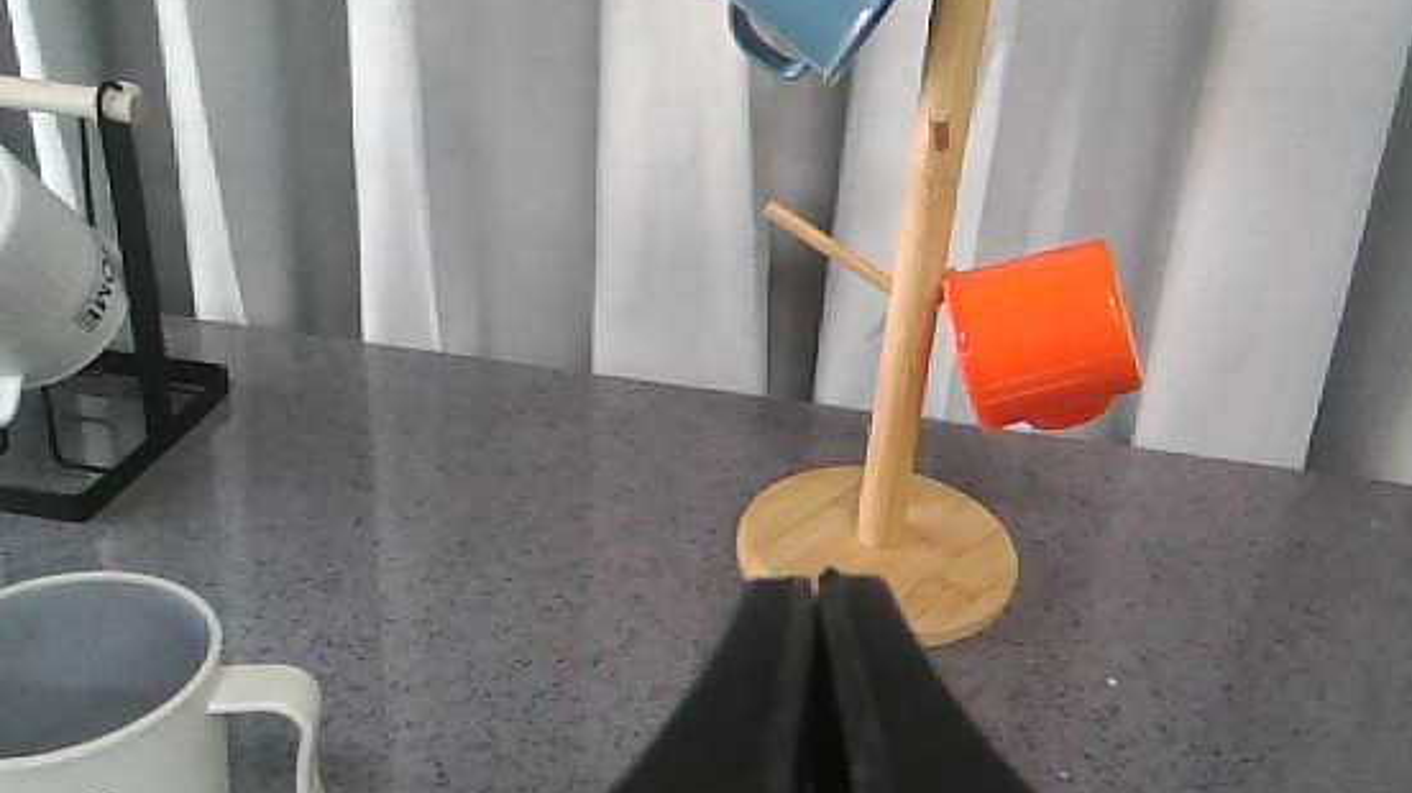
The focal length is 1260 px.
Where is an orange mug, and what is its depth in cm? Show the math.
Position in the image: (1042, 328)
Edge pixels: (1024, 256), (1064, 426)
Span in the image = √((1064 − 1024)² + (426 − 256)²) = 175 px
Actual span ≈ 7.2 cm
Depth = focal length × actual span ÷ span in the image = 1260 × 7.2 ÷ 175 = 51.8 cm
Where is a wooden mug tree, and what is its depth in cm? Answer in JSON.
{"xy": [883, 520], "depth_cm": 57.3}
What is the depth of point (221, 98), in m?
0.686
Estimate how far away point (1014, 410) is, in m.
0.514
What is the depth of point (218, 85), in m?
0.682
